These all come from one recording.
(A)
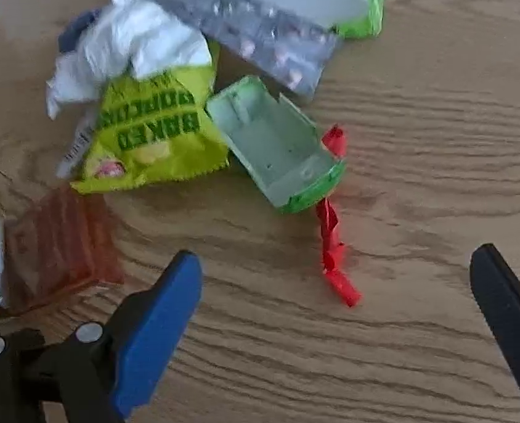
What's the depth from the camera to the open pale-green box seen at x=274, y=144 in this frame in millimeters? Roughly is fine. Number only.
164
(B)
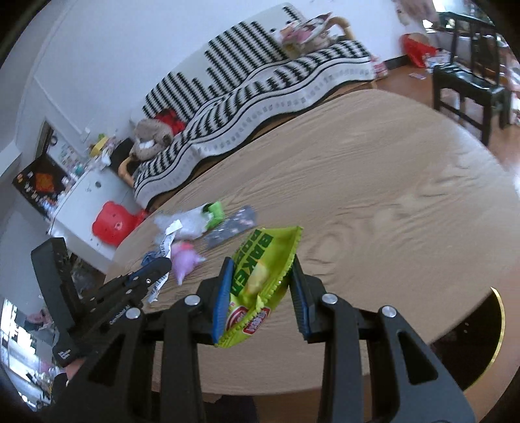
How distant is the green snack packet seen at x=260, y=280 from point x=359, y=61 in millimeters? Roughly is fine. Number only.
1095
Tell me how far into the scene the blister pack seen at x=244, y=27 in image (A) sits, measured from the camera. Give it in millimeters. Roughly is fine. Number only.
150
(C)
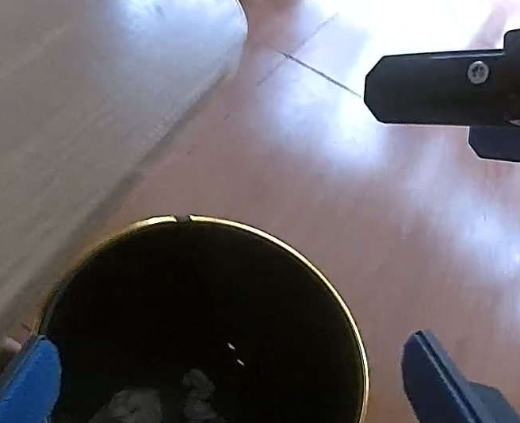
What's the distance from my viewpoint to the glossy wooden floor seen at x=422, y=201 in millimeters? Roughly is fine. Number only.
917
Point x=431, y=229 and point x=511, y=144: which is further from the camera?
point x=431, y=229
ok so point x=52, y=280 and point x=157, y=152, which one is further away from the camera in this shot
point x=157, y=152
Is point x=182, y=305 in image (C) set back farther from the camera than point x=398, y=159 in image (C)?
no
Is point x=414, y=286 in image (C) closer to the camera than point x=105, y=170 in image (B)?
yes
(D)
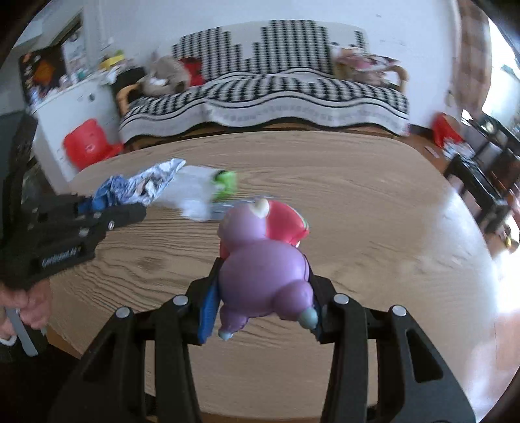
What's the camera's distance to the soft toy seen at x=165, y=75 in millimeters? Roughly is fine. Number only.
996
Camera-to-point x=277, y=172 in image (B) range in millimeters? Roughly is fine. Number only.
385
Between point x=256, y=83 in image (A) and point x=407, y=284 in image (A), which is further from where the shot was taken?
point x=256, y=83 in image (A)
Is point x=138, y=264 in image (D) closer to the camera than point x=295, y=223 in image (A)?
no
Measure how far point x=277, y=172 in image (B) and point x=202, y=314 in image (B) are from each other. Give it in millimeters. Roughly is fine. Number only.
338
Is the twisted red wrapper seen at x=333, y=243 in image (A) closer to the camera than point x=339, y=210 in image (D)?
yes
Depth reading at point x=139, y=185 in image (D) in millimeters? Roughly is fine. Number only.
155
